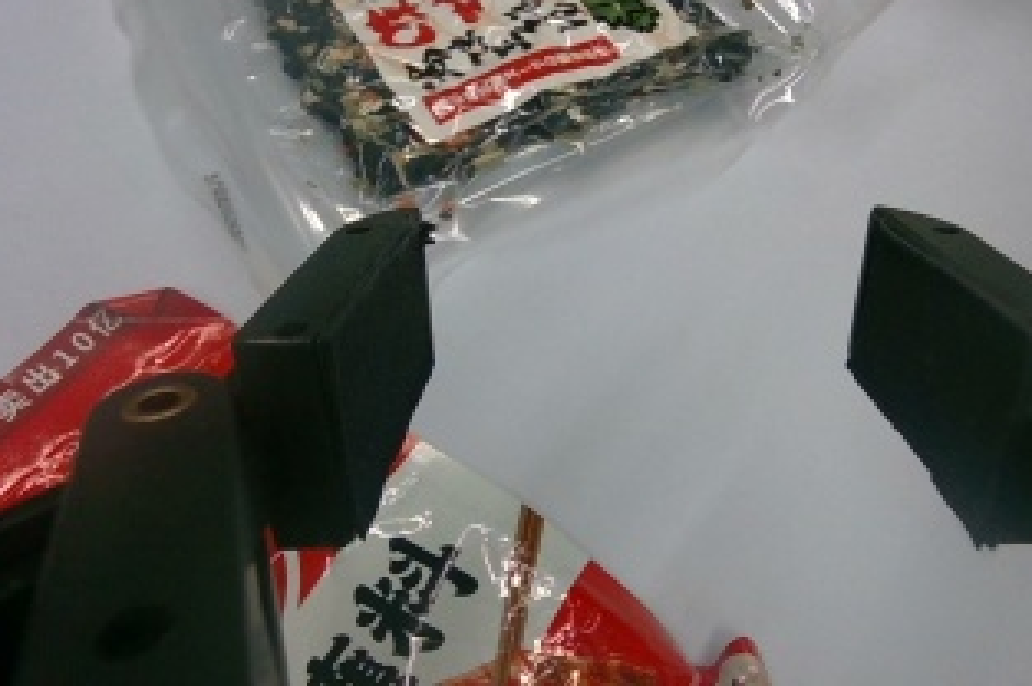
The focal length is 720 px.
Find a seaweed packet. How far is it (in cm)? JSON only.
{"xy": [407, 47], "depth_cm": 26.4}
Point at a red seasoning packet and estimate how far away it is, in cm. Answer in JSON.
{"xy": [463, 598], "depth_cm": 17.7}
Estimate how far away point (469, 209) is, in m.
0.24
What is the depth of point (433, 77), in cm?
25.8
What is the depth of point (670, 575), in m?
0.20
